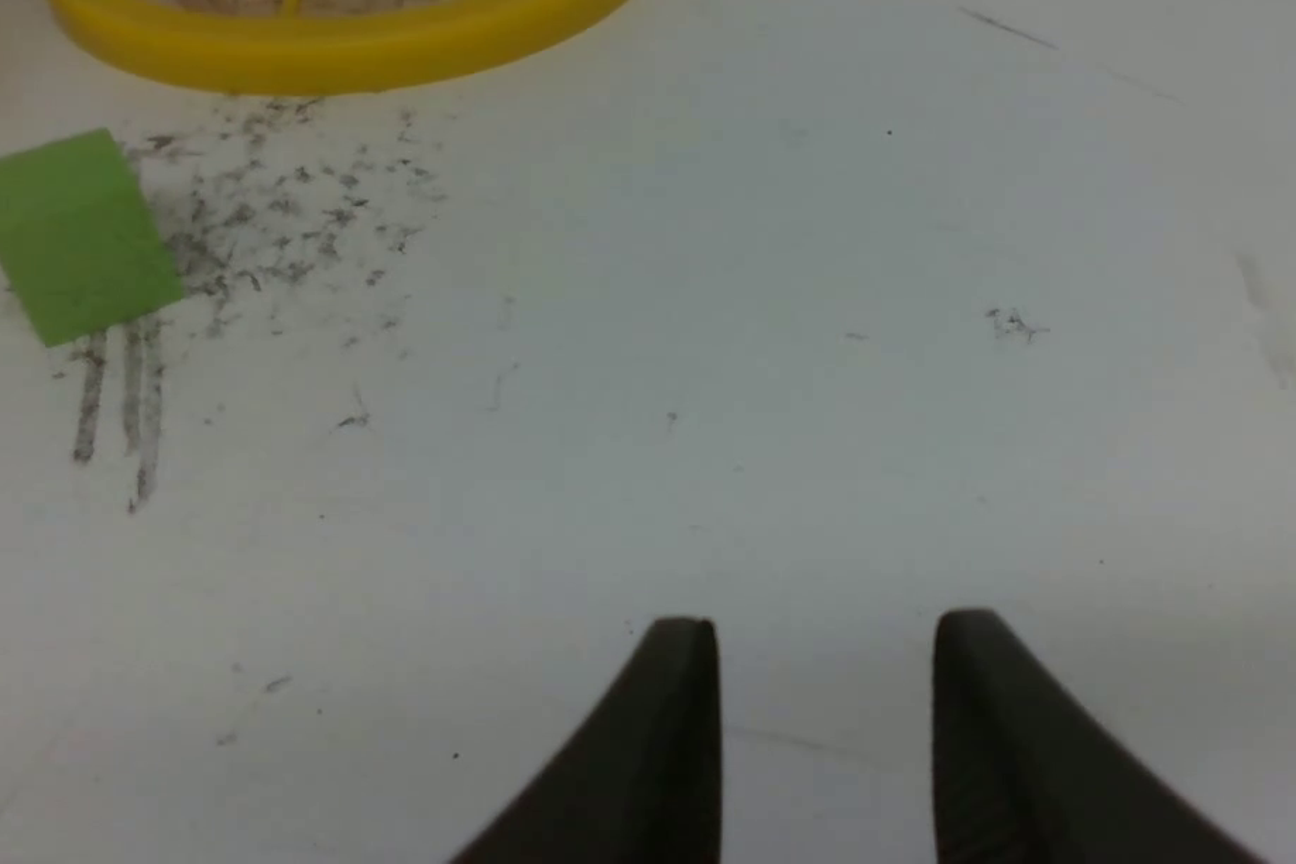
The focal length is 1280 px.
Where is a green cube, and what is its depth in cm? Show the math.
Pixel: (58, 198)
Edges: (34, 148), (114, 324)
Size in the image = √((114 - 34)² + (324 - 148)²) = 193 px
Real size ≈ 4.6 cm
Distance = focal length · real size / size in the image = 1280 · 4.6 / 193 = 30.5 cm
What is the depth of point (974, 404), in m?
0.300
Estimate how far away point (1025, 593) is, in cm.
26.0
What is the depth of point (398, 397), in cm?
30.2
